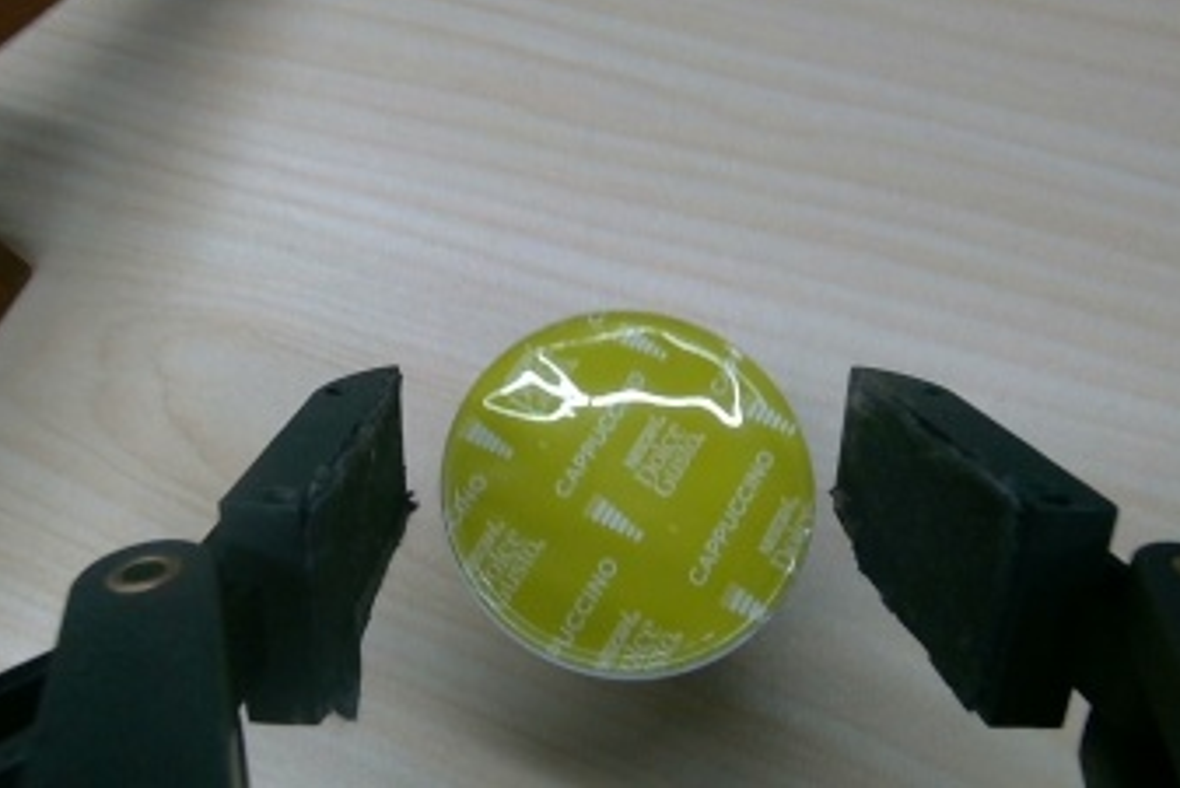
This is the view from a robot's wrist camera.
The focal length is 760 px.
Let me know the depth of the yellow-green foil-lidded cappuccino capsule near x=632, y=478. Use centimetres. Write numbers in words. nine centimetres
Quick check: the yellow-green foil-lidded cappuccino capsule near x=632, y=478 wider than 2 centimetres? (Y/N) Y
